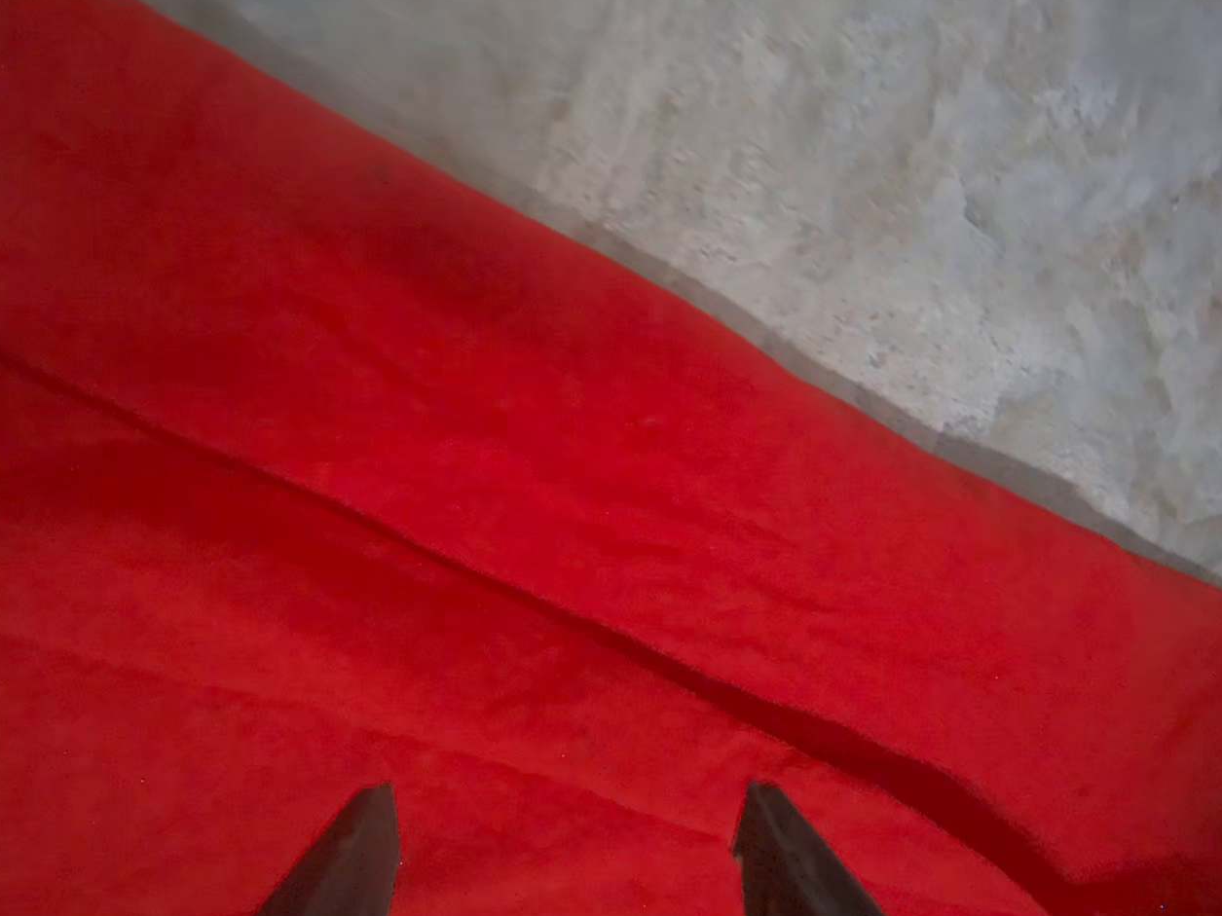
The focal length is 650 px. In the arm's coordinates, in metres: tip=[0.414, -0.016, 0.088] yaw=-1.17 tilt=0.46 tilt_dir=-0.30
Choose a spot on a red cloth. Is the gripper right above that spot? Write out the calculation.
Red cloth: pixel (279, 494)
Where the gripper would land: (483, 625)
Error right in the image ~ -0.044 m
Error up in the image ~ 0.033 m
Image right, in the arm's axes = (cos(yaw), sin(yaw)) = (cos(-1.17), sin(-1.17)) = (0.390, -0.921)
Image up, in the arm's axes = (-sin(yaw), cos(yaw)) = (0.921, 0.390)
Move = error right * image right + error up * image up = -0.044 * (0.390, -0.921) + 0.033 * (0.921, 0.390) = (0.013, 0.053) m
Goal = tip + move = (0.414, -0.016) + (0.013, 0.053) = (0.427, 0.037) m
Length of the move = sqrt(0.013**2 + 0.053**2) = 0.055 m
Lined up (within 0.02 m)? 0.055 >= 0.02, so no
